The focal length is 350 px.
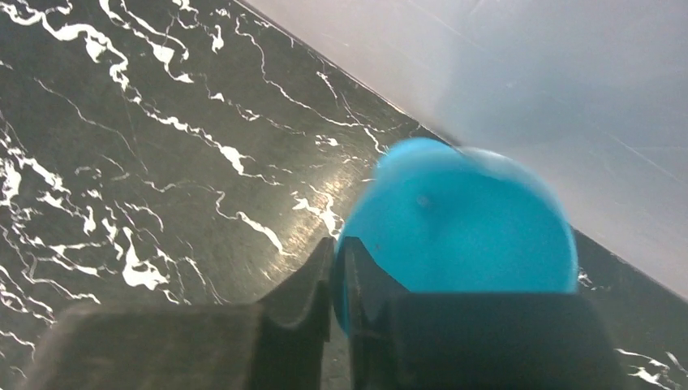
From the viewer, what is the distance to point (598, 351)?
1.23 inches

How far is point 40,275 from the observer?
29.9 cm

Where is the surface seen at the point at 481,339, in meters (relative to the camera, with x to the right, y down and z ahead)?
(0.013, 0.013, 0.033)

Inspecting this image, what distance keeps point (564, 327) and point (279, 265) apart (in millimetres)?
273

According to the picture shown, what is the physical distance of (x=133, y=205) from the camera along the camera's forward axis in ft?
0.98

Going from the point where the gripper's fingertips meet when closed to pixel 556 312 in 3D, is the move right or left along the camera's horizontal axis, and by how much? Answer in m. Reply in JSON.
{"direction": "right", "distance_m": 0.028}

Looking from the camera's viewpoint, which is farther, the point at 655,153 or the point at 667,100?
the point at 655,153

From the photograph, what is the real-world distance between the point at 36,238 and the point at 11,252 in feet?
0.08

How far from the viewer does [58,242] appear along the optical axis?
0.30m

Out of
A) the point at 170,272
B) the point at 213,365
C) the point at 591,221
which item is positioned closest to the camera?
the point at 213,365

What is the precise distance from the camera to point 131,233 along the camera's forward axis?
0.976 feet

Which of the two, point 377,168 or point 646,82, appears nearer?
point 646,82

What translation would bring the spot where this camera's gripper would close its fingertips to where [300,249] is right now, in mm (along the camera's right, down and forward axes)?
(-29, 24, 142)

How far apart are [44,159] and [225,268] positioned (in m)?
0.19

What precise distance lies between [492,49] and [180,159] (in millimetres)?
253

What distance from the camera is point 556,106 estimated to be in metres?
0.23

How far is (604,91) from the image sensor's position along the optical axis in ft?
0.66

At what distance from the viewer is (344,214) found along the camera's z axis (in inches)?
11.44

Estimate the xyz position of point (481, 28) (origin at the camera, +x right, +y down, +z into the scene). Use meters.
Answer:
(0.086, -0.107, 0.218)

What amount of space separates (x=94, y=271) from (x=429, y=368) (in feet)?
1.12

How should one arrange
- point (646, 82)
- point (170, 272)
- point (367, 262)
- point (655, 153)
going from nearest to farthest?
point (367, 262), point (646, 82), point (655, 153), point (170, 272)

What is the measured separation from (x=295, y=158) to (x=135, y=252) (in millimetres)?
158

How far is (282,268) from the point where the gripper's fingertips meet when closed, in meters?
0.15

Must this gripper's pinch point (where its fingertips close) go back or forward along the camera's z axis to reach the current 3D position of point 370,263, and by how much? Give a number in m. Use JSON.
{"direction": "back", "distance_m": 0.036}

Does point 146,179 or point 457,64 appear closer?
point 457,64

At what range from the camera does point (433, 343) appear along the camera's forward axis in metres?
0.04

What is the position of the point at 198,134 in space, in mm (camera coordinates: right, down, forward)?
(-124, -54, 297)
